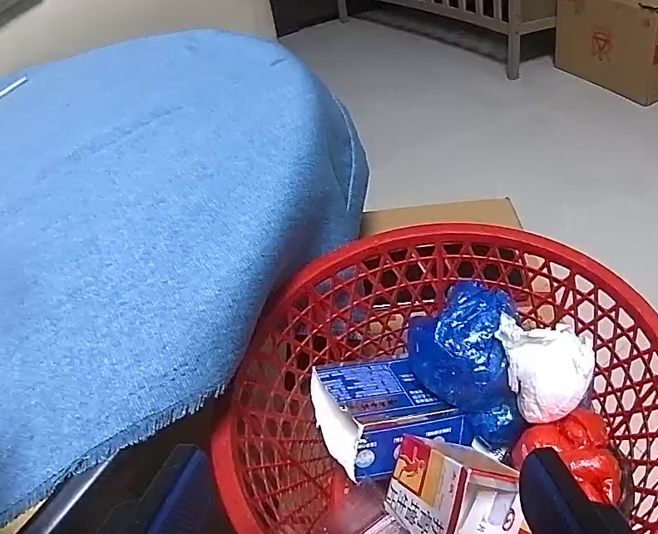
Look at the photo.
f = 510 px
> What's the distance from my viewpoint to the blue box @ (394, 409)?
about 290 millimetres
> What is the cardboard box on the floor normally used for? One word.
Storage
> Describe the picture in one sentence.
A red plastic basket holding crumpled bags and small boxes stands beside a surface covered with a blue cloth, with cardboard boxes on the floor around it.
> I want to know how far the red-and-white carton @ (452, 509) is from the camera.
about 208 millimetres
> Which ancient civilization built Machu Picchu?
The Inca
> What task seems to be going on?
Putting trash in a basket
